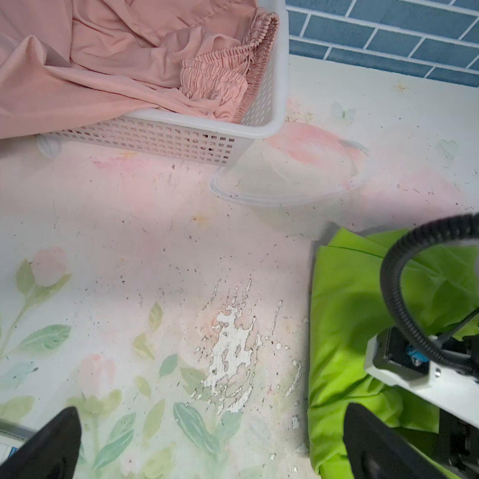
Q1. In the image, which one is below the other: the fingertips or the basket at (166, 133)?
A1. the fingertips

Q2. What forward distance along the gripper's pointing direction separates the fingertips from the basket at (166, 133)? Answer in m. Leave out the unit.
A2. 0.287

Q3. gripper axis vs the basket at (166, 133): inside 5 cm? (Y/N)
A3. N

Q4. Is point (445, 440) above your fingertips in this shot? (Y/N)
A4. N

